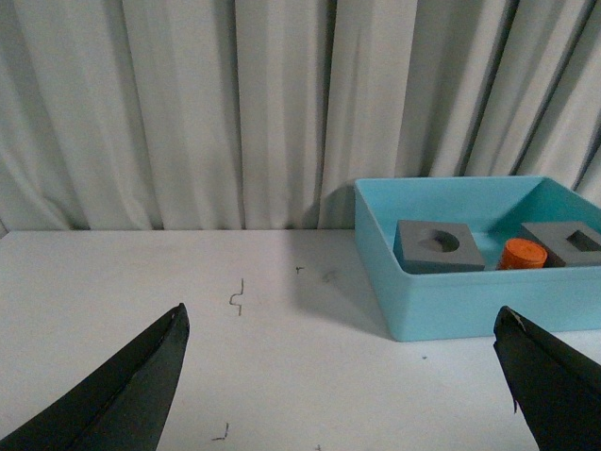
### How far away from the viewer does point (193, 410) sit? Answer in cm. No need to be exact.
35 centimeters

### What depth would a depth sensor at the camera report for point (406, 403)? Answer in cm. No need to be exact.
36 centimeters

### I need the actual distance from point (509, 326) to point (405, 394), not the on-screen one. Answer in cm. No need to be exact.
31 centimeters

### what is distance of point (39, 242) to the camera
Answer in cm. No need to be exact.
58 centimeters

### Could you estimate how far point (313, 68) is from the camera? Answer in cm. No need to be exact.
48 centimeters

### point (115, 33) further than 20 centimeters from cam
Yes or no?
yes

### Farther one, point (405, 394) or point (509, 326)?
point (405, 394)

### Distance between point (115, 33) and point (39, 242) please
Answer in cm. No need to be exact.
34 centimeters

